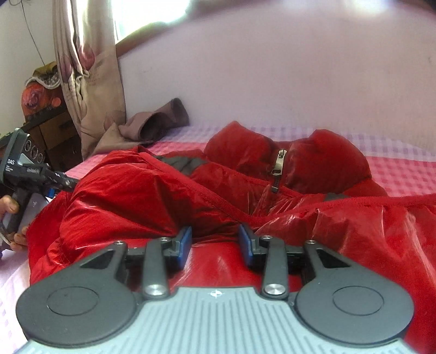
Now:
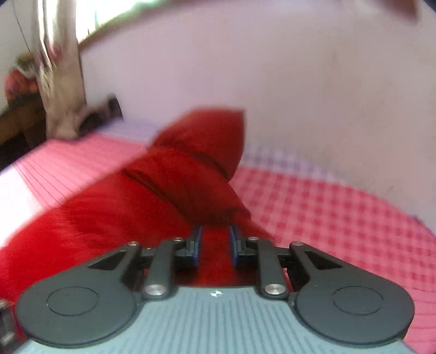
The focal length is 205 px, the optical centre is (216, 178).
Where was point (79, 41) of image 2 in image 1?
[116, 43]
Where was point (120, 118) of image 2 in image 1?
[186, 122]
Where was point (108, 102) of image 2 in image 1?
[172, 105]
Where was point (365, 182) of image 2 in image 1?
out of view
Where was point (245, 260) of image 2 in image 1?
on the gripper
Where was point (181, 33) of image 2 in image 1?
[282, 20]
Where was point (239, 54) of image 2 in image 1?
[354, 44]
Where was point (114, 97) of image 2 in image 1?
[179, 100]
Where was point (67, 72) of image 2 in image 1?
[103, 80]
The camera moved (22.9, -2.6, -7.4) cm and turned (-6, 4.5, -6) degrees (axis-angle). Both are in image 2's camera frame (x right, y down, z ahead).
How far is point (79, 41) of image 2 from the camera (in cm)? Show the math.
Match in image 1: (116, 43)
Lens distortion: too large to triangulate
Estimated depth: about 59.8 cm
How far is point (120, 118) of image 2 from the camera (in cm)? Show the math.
Match in image 1: (186, 122)
Lens distortion: too large to triangulate
Estimated depth: about 65.5 cm
